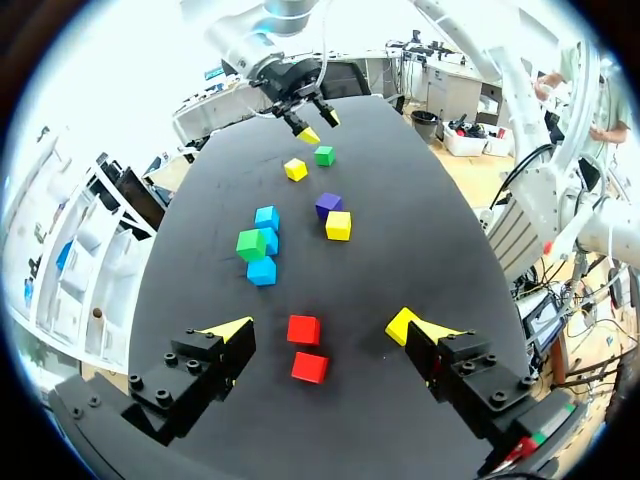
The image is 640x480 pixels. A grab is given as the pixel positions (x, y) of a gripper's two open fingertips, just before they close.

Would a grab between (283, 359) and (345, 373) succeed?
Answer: Yes

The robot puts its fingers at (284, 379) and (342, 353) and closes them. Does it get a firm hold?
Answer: Yes

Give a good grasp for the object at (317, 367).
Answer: [[291, 362], [335, 372]]

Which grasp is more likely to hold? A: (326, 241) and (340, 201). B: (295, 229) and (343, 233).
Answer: A

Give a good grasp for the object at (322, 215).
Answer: [[313, 228], [359, 213]]

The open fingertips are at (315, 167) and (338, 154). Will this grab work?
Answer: Yes

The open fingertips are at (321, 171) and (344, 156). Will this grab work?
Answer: No

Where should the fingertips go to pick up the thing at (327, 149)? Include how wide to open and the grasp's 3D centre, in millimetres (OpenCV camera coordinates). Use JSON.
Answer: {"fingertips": [[312, 161], [338, 157]], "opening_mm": 55, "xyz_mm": [-8, -177, 416]}

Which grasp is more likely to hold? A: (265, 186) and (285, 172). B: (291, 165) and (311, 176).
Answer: B

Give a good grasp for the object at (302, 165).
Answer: [[285, 181], [306, 166]]

